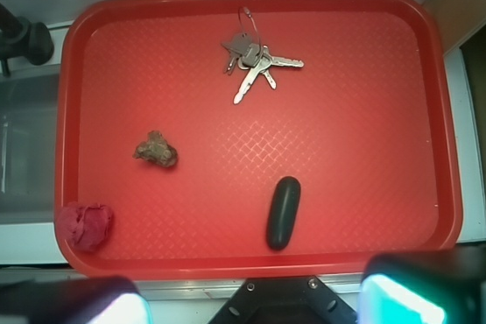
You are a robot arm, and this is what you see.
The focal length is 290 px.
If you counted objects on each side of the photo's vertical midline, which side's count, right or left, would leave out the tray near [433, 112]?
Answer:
Left
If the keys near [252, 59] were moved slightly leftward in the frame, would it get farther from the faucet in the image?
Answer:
No
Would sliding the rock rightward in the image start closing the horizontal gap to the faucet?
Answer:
No
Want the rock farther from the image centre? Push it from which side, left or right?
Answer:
Right
